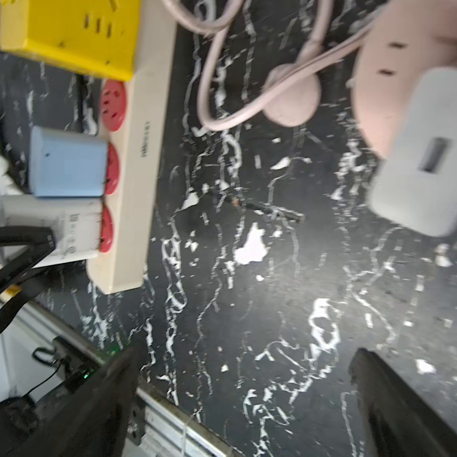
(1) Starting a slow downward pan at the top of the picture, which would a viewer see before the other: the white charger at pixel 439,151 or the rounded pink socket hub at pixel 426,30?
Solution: The rounded pink socket hub
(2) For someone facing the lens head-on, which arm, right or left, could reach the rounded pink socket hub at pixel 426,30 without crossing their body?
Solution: Left
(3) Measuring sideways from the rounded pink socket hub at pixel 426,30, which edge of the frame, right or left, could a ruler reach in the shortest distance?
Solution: Right
